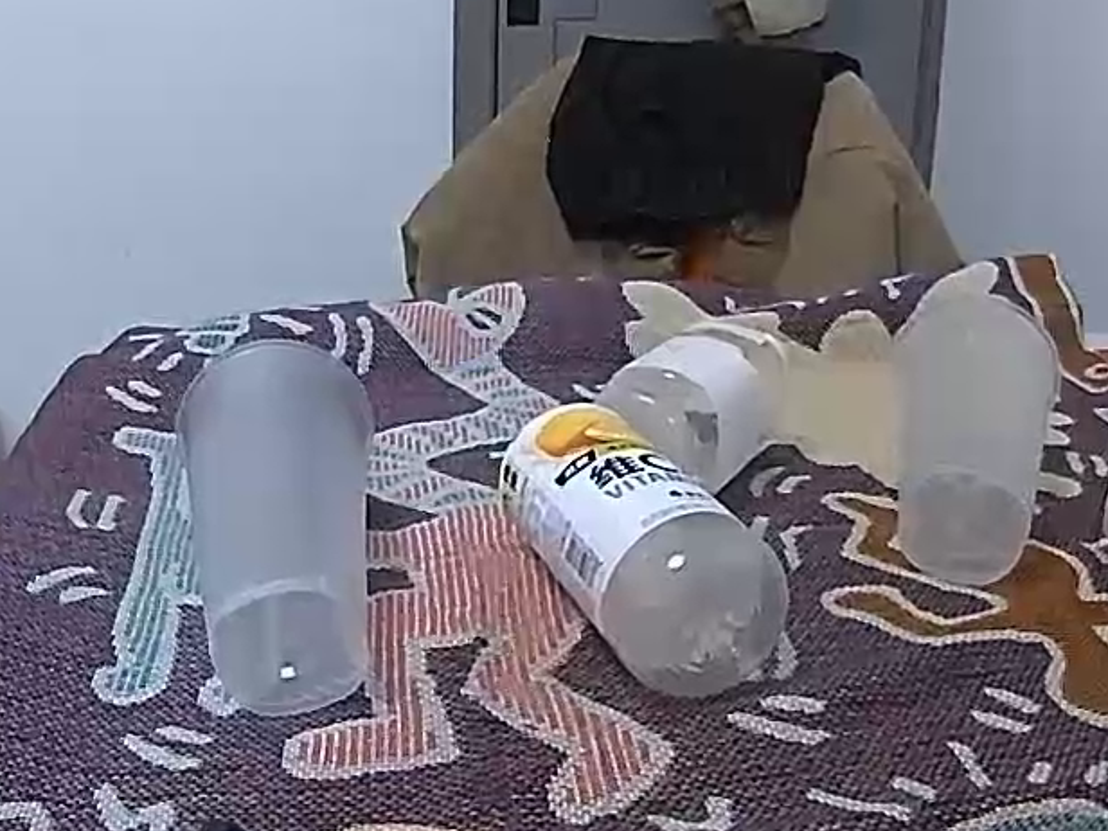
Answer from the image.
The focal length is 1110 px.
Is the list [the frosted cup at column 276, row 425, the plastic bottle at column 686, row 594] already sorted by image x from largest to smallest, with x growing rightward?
No
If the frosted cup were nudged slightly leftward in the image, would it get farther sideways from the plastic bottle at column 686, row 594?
Yes
